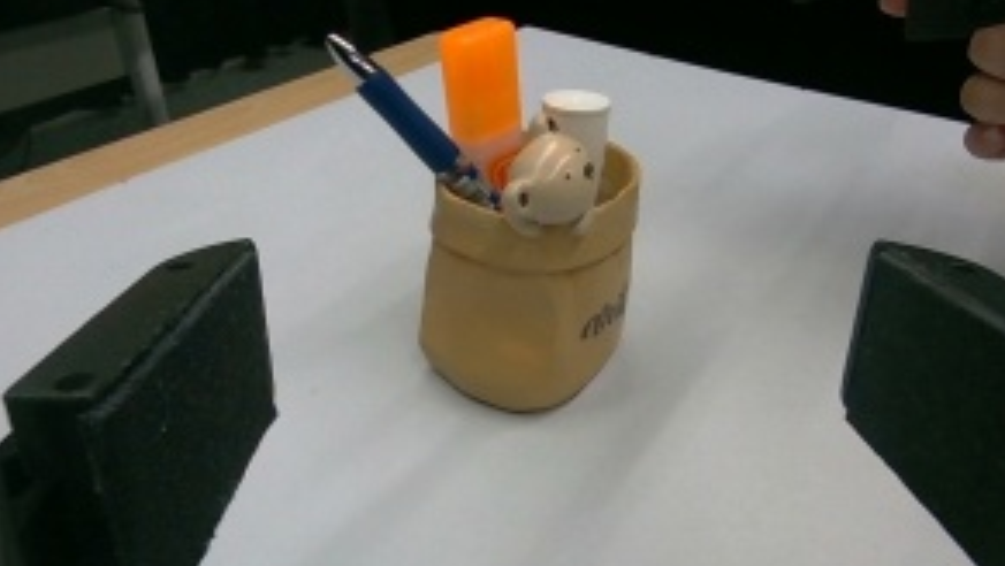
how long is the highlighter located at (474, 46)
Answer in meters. 0.051 meters
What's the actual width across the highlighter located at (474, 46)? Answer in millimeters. 25 millimeters
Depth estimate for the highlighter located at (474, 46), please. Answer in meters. 0.241 meters
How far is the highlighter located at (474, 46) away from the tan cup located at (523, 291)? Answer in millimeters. 80 millimeters
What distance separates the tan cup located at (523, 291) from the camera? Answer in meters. 0.248 meters
